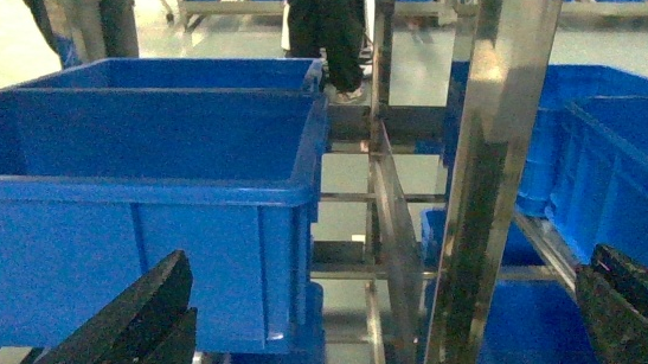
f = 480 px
**How far must the fingertips go to be at the blue box at (44, 196)? Reply in plain English.**
Right now, the blue box at (44, 196) is 352 millimetres from the gripper tips.

